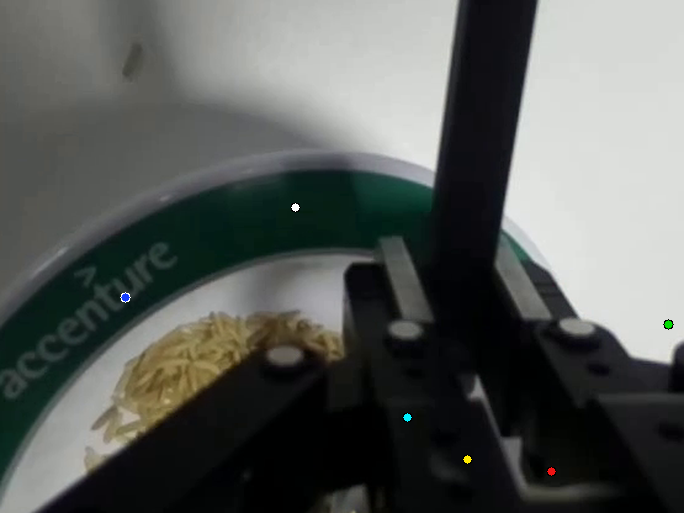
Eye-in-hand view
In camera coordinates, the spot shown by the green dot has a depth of 30 cm.
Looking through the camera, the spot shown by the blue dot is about 15 cm away.
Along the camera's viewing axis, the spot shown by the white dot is 16 cm out.
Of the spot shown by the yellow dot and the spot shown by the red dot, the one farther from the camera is the spot shown by the red dot.
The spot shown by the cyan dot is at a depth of 10 cm.
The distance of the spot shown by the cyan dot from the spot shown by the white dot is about 7 cm.
